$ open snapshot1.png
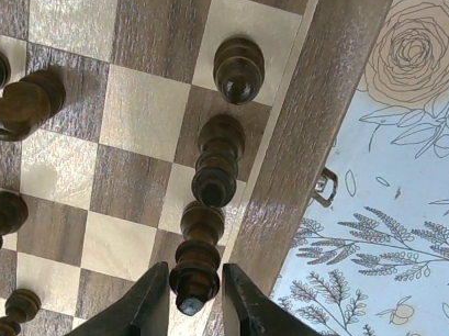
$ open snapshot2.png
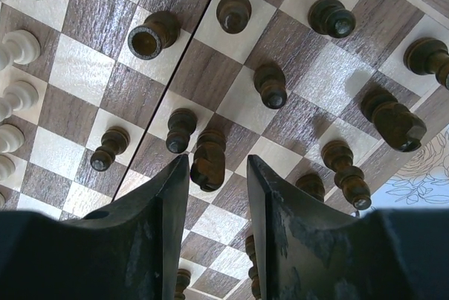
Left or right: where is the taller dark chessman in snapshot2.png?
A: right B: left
A
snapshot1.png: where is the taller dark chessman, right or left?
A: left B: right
A
